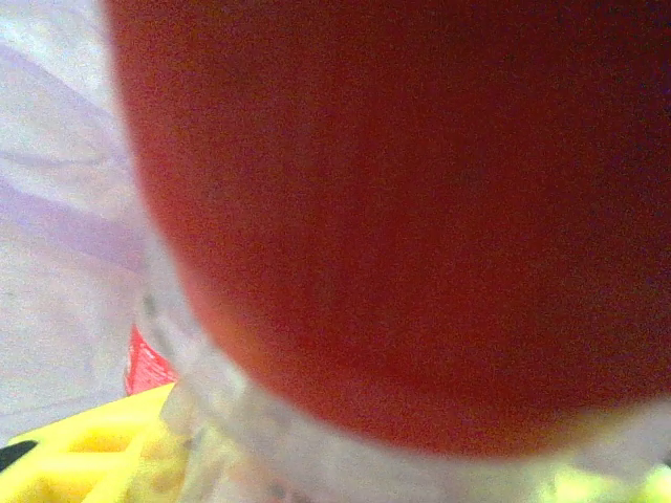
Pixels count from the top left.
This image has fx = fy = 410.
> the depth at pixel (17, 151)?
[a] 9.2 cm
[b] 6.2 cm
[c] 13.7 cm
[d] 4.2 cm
c
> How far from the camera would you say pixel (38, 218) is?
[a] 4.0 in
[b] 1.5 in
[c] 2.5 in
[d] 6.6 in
d
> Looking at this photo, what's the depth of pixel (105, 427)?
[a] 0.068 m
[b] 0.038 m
a
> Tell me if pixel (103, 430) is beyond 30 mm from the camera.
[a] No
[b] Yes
b
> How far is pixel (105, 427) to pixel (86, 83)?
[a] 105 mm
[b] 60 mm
a
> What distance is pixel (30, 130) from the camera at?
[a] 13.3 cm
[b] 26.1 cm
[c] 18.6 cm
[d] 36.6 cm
a
